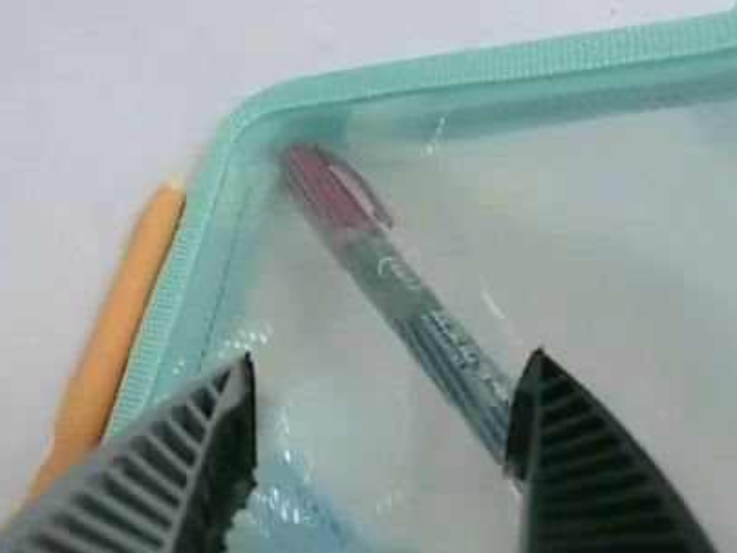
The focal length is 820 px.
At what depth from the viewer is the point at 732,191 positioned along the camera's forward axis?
0.613ft

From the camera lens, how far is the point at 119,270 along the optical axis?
19.9cm

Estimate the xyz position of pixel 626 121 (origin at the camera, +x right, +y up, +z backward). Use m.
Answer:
(0.059, 0.036, -0.194)

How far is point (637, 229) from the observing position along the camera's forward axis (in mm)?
187

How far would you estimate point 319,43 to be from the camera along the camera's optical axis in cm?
21.3

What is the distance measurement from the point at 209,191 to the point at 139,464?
0.346 feet

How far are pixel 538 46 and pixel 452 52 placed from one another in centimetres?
2.0

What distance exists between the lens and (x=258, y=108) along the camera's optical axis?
199 millimetres

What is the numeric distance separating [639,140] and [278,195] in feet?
0.28

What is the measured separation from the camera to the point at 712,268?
0.18 metres

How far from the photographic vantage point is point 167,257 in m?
0.19

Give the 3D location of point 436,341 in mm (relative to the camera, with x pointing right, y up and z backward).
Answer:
(15, -14, -183)

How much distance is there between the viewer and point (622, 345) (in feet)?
0.59

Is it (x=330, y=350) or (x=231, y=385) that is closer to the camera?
(x=231, y=385)

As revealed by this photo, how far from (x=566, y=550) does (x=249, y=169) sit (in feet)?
0.44

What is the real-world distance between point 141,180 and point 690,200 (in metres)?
0.13

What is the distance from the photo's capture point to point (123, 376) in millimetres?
185

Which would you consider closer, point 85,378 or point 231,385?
point 231,385

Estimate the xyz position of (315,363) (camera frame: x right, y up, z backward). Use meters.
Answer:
(-0.012, -0.019, -0.186)

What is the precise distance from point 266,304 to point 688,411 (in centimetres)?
9.2
